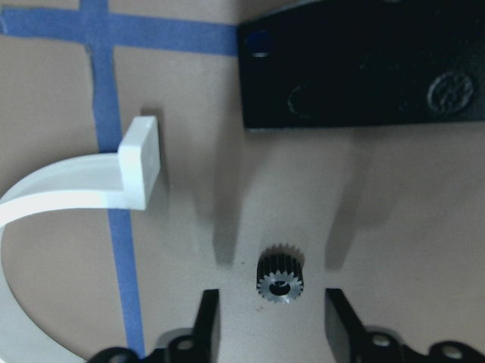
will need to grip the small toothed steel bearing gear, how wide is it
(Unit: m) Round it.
Approximately 0.02 m
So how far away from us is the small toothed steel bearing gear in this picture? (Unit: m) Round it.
Approximately 0.16 m
